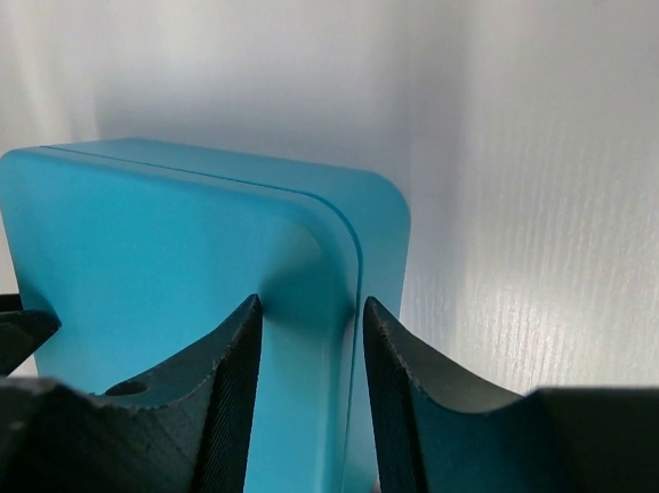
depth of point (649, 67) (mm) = 139
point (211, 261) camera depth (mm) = 156
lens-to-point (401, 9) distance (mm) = 167
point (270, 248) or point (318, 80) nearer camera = point (270, 248)
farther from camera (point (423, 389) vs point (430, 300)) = point (430, 300)
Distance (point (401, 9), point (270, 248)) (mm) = 103
